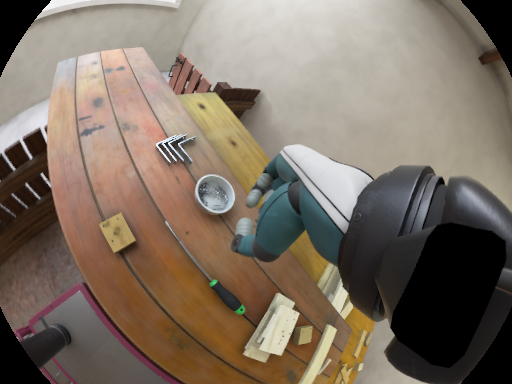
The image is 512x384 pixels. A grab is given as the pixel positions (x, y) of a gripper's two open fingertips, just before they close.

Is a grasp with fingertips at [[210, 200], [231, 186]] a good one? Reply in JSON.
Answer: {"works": true}

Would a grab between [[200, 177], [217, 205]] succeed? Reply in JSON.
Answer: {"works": true}

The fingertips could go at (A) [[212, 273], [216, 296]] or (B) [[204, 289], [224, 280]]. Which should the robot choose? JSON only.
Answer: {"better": "B", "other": "finger_hits_object"}

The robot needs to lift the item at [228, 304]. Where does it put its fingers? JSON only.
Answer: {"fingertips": [[202, 296], [228, 279]]}

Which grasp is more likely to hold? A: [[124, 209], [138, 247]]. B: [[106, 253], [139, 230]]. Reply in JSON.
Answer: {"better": "B", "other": "slips"}

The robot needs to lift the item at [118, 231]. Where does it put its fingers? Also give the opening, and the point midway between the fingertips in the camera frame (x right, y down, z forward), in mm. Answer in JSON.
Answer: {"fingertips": [[103, 243], [132, 224]], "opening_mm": 73, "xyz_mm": [-255, 77, 233]}

